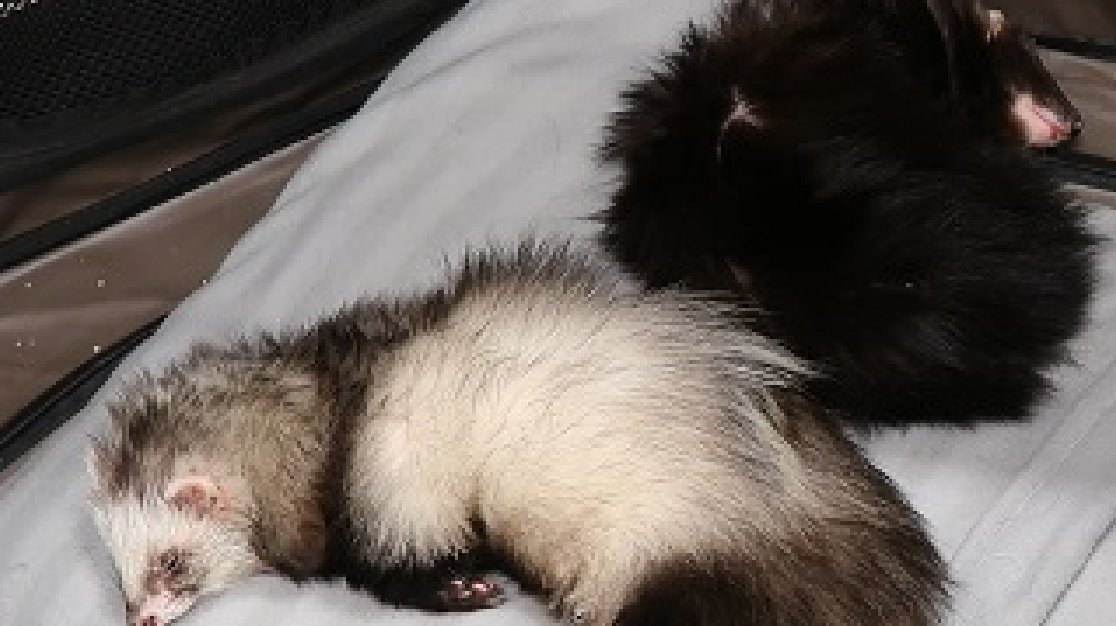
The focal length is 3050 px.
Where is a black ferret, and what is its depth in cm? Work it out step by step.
Pixel: (865, 194)
Edge pixels: (662, 61), (1075, 333)
Apparent size = √((1075 − 662)² + (333 − 61)²) = 495 px
Real size ≈ 19.1 cm
Depth = focal length × real size ÷ apparent size = 3050 × 19.1 ÷ 495 = 117.7 cm
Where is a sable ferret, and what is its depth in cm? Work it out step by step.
Pixel: (561, 505)
Edge pixels: (134, 386), (932, 624)
Apparent size = √((932 − 134)² + (624 − 386)²) = 833 px
Real size ≈ 31.5 cm
Depth = focal length × real size ÷ apparent size = 3050 × 31.5 ÷ 833 = 115.3 cm
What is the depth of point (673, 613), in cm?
111.1
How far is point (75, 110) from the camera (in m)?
1.304
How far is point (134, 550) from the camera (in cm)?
118.5
